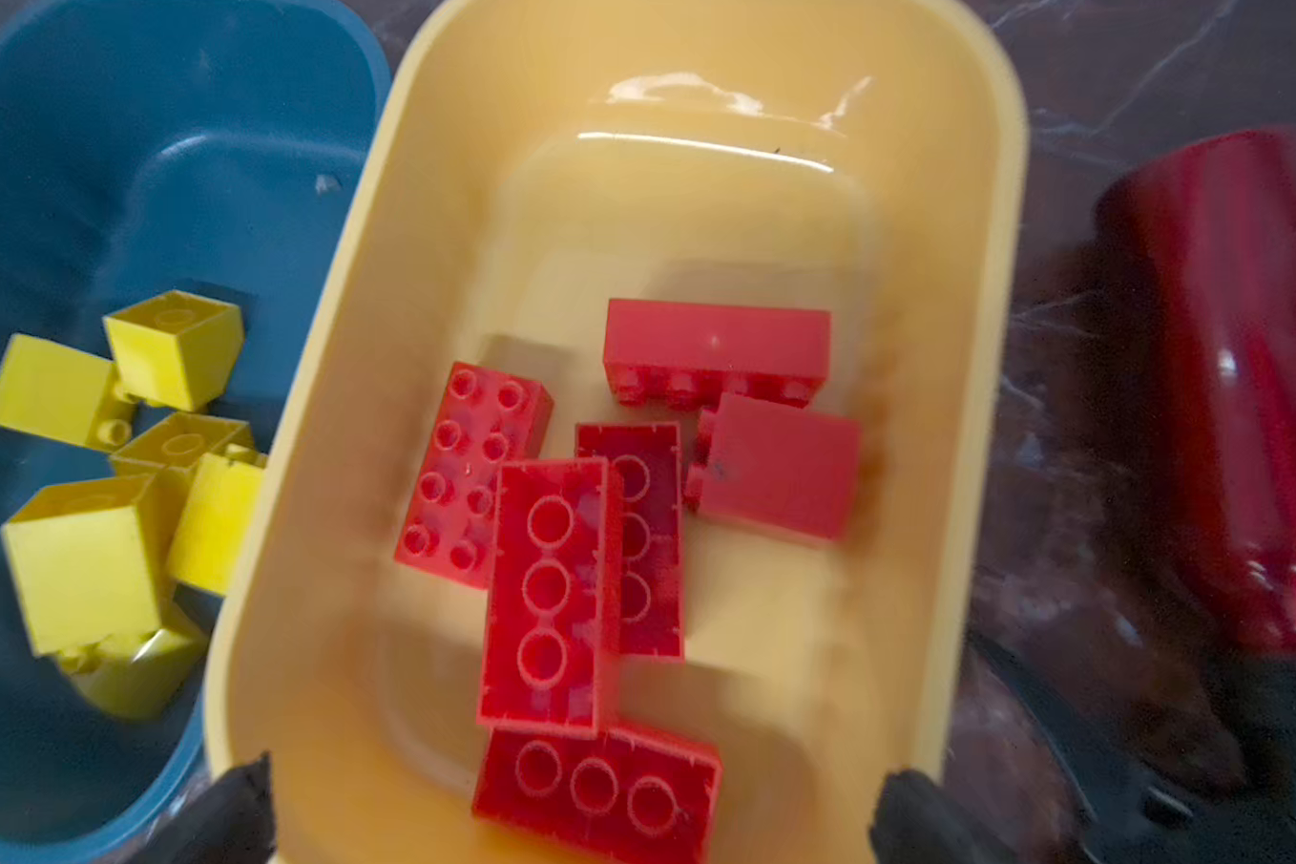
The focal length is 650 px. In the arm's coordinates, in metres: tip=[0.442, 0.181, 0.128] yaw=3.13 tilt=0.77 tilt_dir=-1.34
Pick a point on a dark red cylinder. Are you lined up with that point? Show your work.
Dark red cylinder: at (1260, 389)
Where the gripper would land if lowered vertically: (627, 718)
Offset right in the picture ≈ 0.154 m
Offset up in the picture ≈ 0.073 m
Picture right, in the arm's axes = (cos(yaw), sin(yaw)) = (cos(3.13), sin(3.13)) = (-1.000, 0.012)
Picture up, in the arm's axes = (-sin(yaw), cos(yaw)) = (-0.012, -1.000)
Move = offset right · picture right + offset up · picture up = 0.154 · (-1.000, 0.012) + 0.073 · (-0.012, -1.000) = (-0.155, -0.071) m
New position = tip + move = (0.442, 0.181) + (-0.155, -0.071) = (0.287, 0.110) m
Distance to move = √((-0.155)² + (-0.071)²) = 0.170 m
Lined up (within 0.02 m)? 0.170 ≥ 0.02, so no
